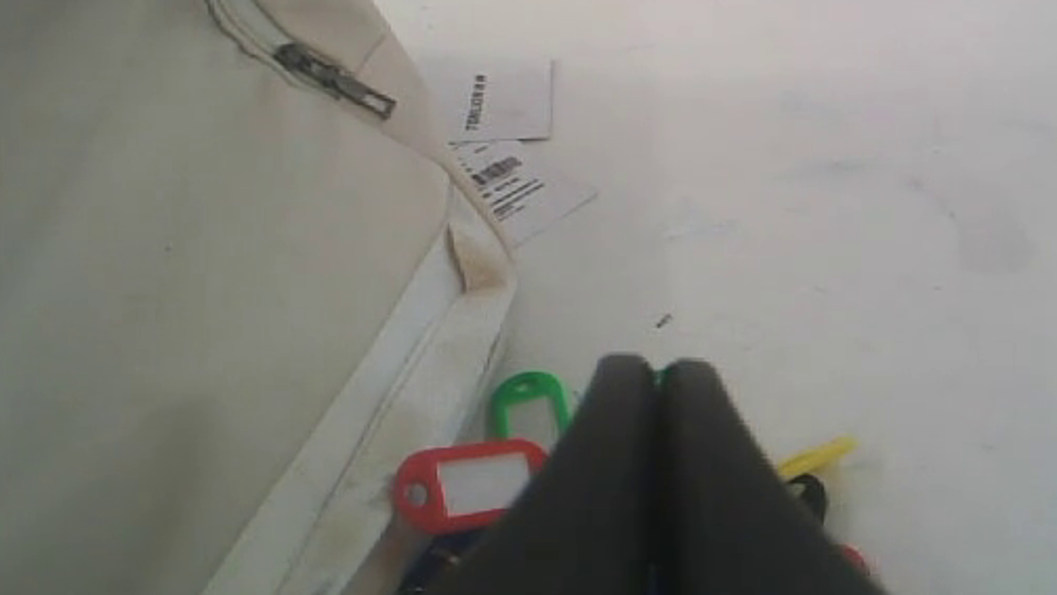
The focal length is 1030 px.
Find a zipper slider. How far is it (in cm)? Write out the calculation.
Pixel: (293, 57)
Endpoints: (277, 47), (393, 111)
Apparent size = √((393 − 277)² + (111 − 47)²) = 132 px
True size ≈ 4.4 cm
Depth = focal length × true size / apparent size = 1030 × 4.4 / 132 = 34.3 cm
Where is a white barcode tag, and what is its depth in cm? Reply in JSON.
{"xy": [526, 194], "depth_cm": 42.1}
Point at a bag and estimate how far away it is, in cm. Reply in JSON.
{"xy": [251, 280], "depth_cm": 28.7}
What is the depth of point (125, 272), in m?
0.259
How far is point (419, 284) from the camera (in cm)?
32.3
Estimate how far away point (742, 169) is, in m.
0.427
